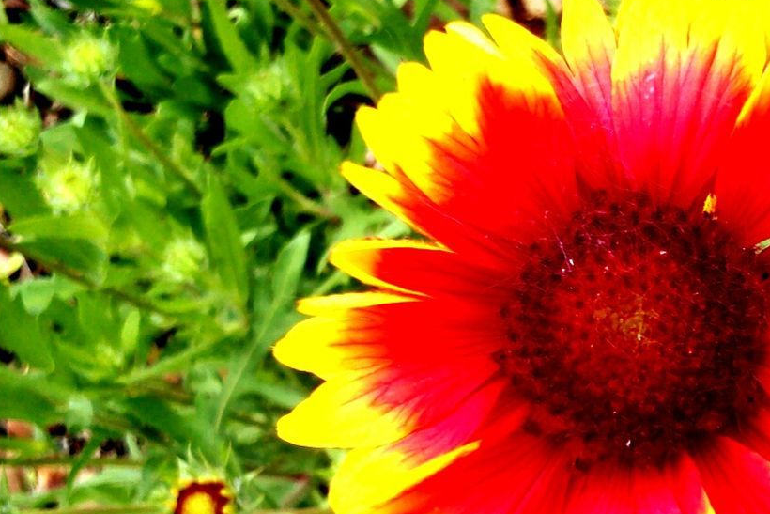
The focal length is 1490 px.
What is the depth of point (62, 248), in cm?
23.0
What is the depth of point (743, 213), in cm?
19.0
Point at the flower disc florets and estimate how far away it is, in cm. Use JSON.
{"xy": [637, 332], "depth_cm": 18.3}
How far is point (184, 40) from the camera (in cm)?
28.9
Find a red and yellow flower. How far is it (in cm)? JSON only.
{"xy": [637, 333], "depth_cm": 18.3}
